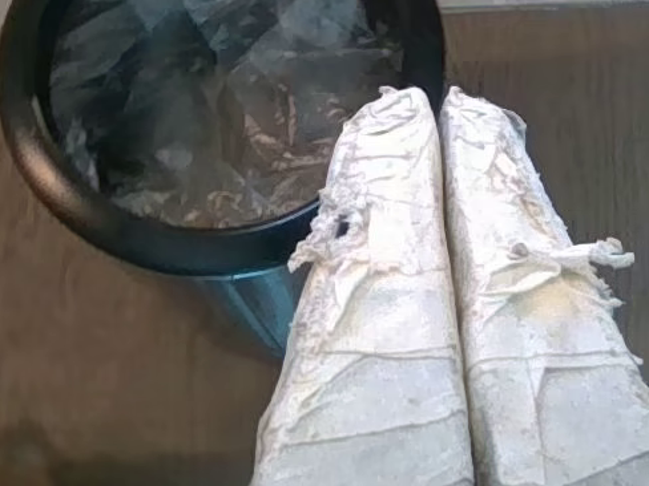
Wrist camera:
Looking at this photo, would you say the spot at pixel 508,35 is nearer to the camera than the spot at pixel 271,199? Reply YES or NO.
NO
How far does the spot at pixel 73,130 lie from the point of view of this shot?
41.6 cm
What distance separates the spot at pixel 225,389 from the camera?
68.2 cm
